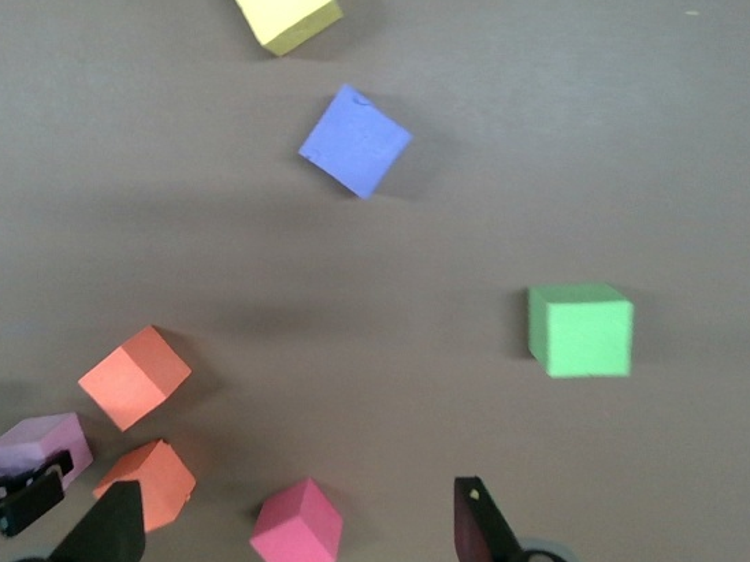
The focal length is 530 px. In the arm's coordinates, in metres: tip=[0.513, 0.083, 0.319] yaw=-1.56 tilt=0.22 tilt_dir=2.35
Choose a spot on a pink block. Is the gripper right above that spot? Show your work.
Pink block: pixel (297, 528)
Spot straight below the gripper: (375, 265)
Gap right in the image: about -0.063 m
Gap up in the image: about -0.234 m
Image right, in the arm's axes = (cos(yaw), sin(yaw)) = (cos(-1.56), sin(-1.56)) = (0.011, -1.000)
Image up, in the arm's axes = (-sin(yaw), cos(yaw)) = (1.000, 0.011)
Move = gap right * image right + gap up * image up = -0.063 * (0.011, -1.000) + (-0.234) * (1.000, 0.011) = (-0.235, 0.060) m
New position = tip + move = (0.513, 0.083) + (-0.235, 0.060) = (0.278, 0.143) m
Length of the move = sqrt((-0.235)^2 + 0.060^2) = 0.243 m
Lined up (within 0.02 m)? 0.243 >= 0.02, so no
